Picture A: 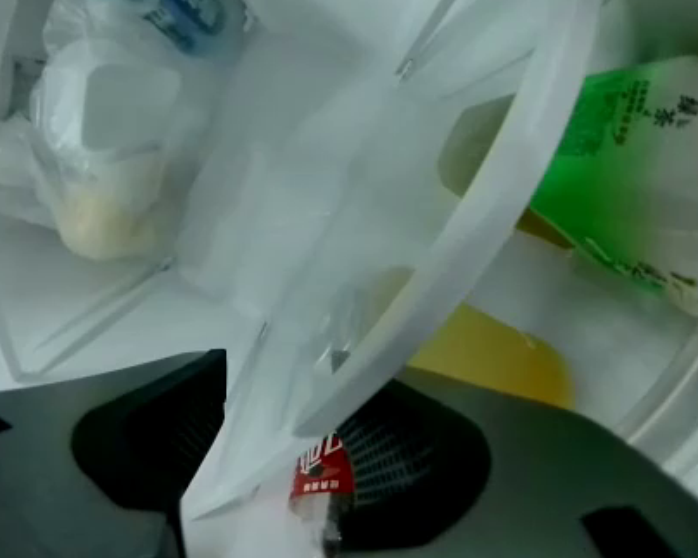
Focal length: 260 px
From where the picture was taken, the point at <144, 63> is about 12 centimetres away.
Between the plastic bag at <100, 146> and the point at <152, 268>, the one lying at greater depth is the point at <152, 268>.
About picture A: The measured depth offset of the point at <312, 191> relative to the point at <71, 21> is 26 centimetres.
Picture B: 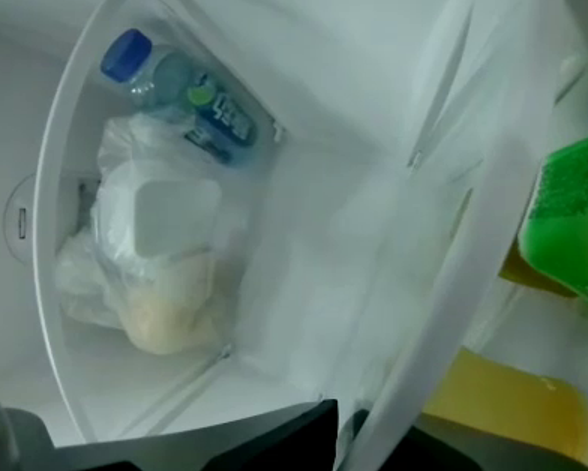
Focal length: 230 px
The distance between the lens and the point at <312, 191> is 34 centimetres.
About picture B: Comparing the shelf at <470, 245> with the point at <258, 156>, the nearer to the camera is the shelf at <470, 245>.
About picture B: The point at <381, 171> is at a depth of 30 centimetres.
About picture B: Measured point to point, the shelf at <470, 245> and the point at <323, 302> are 31 centimetres apart.
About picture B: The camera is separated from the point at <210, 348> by 35 centimetres.
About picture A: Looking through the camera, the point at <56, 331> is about 18 centimetres away.
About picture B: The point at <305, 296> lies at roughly 34 centimetres from the camera.
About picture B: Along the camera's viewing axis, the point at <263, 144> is 32 centimetres out.
